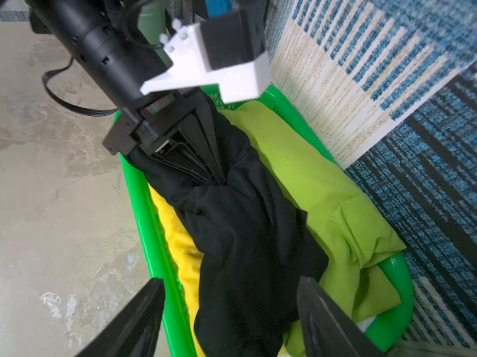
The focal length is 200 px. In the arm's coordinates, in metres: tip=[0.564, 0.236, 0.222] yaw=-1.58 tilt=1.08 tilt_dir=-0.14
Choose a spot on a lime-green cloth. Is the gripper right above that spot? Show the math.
Lime-green cloth: at (351, 231)
Going straight down, the gripper lands at: (211, 302)
Error right in the picture ~ 0.143 m
Error up in the picture ~ 0.065 m
Picture right, in the arm's axes = (cos(yaw), sin(yaw)) = (cos(-1.58), sin(-1.58)) = (-0.009, -1.000)
Picture up, in the arm's axes = (-sin(yaw), cos(yaw)) = (1.000, -0.009)
Move = error right * picture right + error up * picture up = 0.143 * (-0.009, -1.000) + 0.065 * (1.000, -0.009) = (0.064, -0.144) m
Goal = tip + move = (0.564, 0.236) + (0.064, -0.144) = (0.628, 0.092) m
Distance to move = sqrt(0.064**2 + (-0.144)**2) = 0.158 m
Lined up (within 0.02 m)? 0.158 >= 0.02, so no
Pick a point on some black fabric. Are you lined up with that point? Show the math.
Black fabric: at (248, 231)
Going straight down, the gripper lands at: (211, 302)
Error right in the picture ~ 0.025 m
Error up in the picture ~ 0.048 m
Picture right, in the arm's axes = (cos(yaw), sin(yaw)) = (cos(-1.58), sin(-1.58)) = (-0.009, -1.000)
Picture up, in the arm's axes = (-sin(yaw), cos(yaw)) = (1.000, -0.009)
Move = error right * picture right + error up * picture up = 0.025 * (-0.009, -1.000) + 0.048 * (1.000, -0.009) = (0.048, -0.025) m
Goal = tip + move = (0.564, 0.236) + (0.048, -0.025) = (0.612, 0.211) m
Distance to move = sqrt(0.048**2 + (-0.025)**2) = 0.054 m
Lined up (within 0.02 m)? 0.054 >= 0.02, so no
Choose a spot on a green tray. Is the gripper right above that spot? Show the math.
Green tray: at (387, 327)
Going straight down, the gripper lands at: (211, 302)
Error right in the picture ~ 0.182 m
Error up in the picture ~ -0.013 m
Picture right, in the arm's axes = (cos(yaw), sin(yaw)) = (cos(-1.58), sin(-1.58)) = (-0.009, -1.000)
Picture up, in the arm's axes = (-sin(yaw), cos(yaw)) = (1.000, -0.009)
Move = error right * picture right + error up * picture up = 0.182 * (-0.009, -1.000) + (-0.013) * (1.000, -0.009) = (-0.015, -0.182) m
Goal = tip + move = (0.564, 0.236) + (-0.015, -0.182) = (0.549, 0.054) m
Distance to move = sqrt((-0.015)**2 + (-0.182)**2) = 0.183 m
Lined up (within 0.02 m)? 0.183 >= 0.02, so no
